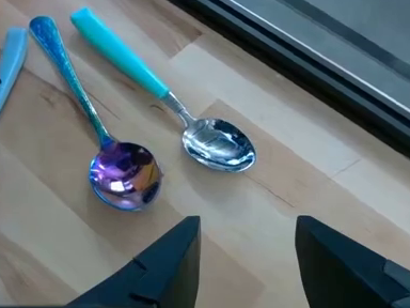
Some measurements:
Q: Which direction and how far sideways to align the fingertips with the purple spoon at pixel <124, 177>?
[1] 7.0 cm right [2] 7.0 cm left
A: 2
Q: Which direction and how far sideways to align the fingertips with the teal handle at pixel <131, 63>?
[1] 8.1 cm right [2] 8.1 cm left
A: 2
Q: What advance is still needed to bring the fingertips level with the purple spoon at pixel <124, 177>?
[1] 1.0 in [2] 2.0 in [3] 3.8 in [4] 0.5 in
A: 3
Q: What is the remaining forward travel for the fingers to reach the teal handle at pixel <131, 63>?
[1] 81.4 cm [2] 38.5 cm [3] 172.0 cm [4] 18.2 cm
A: 4
